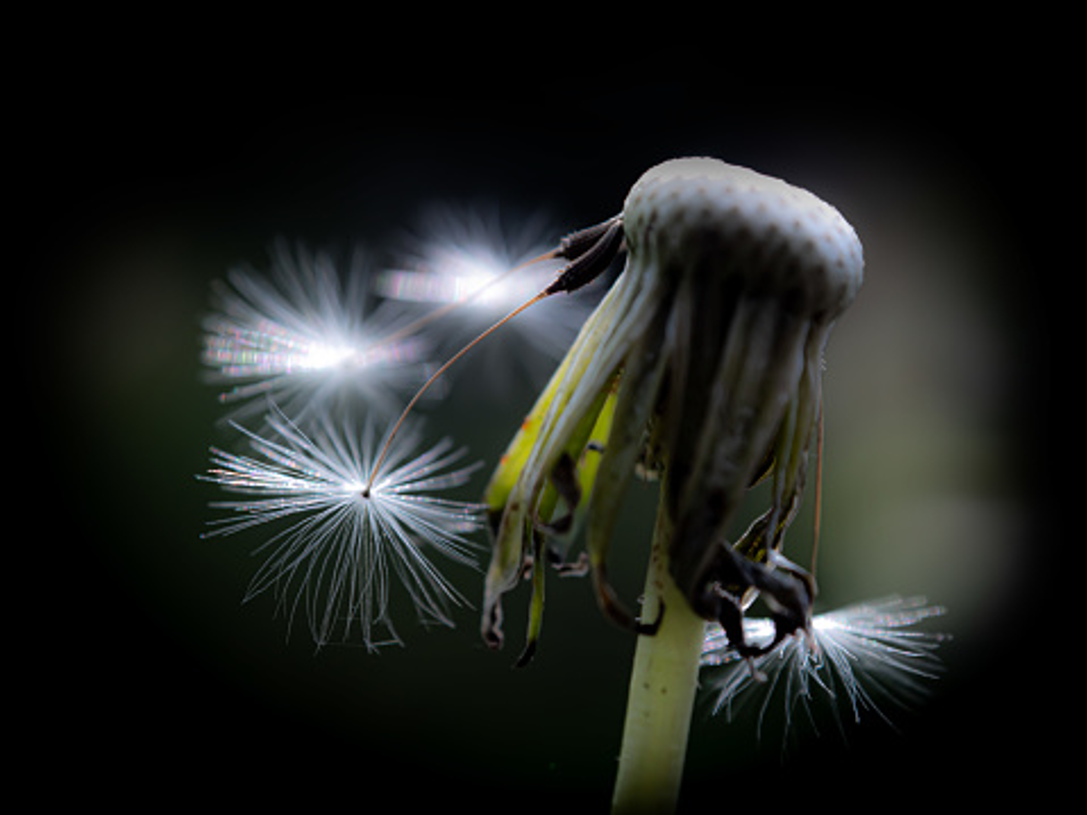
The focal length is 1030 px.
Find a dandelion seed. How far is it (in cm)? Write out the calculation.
Location: (348, 525)
Edge pixels: (209, 471), (473, 564)
Size in pixels = sqrt((473 - 209)**2 + (564 - 471)**2) = 280 px
Physical size ~ 1.1 cm
Distance = focal length * physical size / size in pixels = 1030 * 1.1 / 280 = 4.0 cm
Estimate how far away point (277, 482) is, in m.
0.041
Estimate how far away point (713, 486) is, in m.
0.029
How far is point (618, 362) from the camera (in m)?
0.030
